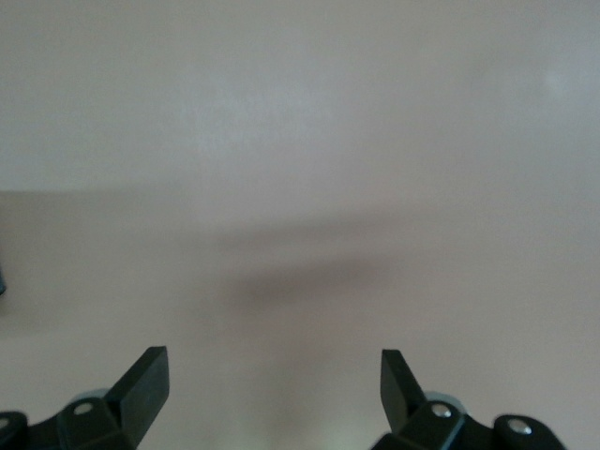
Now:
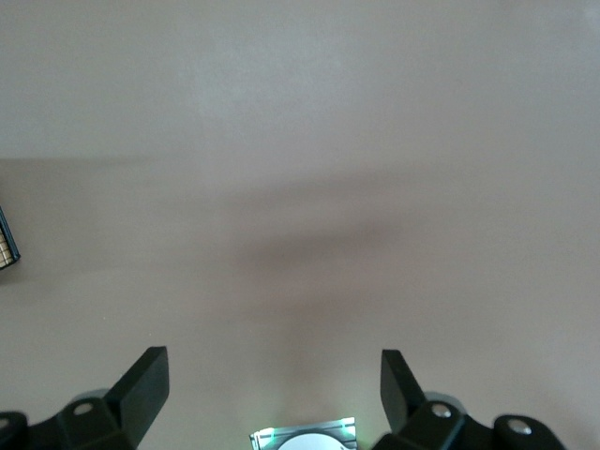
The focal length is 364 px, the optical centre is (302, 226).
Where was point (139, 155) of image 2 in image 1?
[136, 191]
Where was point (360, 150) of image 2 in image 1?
[349, 193]
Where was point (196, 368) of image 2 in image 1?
[179, 409]
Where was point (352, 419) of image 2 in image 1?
out of view
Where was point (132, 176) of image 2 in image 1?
[128, 212]
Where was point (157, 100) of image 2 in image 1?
[157, 141]
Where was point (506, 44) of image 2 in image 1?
[480, 102]
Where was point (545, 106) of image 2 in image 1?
[517, 158]
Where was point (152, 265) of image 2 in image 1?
[141, 300]
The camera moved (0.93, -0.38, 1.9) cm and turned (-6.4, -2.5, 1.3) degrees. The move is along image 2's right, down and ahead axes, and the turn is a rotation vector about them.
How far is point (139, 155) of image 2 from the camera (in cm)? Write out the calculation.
Same point in image 1: (136, 191)
Lens distortion: small
With the camera's turn undone = (136, 191) rotated by (6.4, 2.5, -1.3) degrees = (151, 154)
Parallax in x = 151 - 139 = 12 px
Pixels from centre = 151 - 302 = -151 px
Depth = (focal length * move right - pixels from centre * move ahead) / parallax = (364 * 0.93 - (-151) * 1.9) / 12 = (338.52 - (-286.9)) / 12 = 625.42 / 12 = 52.1 cm
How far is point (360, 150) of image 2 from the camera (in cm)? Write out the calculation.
Same point in image 1: (349, 193)
Lens distortion: small
With the camera's turn undone = (349, 193) rotated by (6.4, 2.5, -1.3) degrees = (365, 150)
Parallax in x = 365 - 360 = 5 px, too small to triangulate
Depth ≈ 53.4 cm
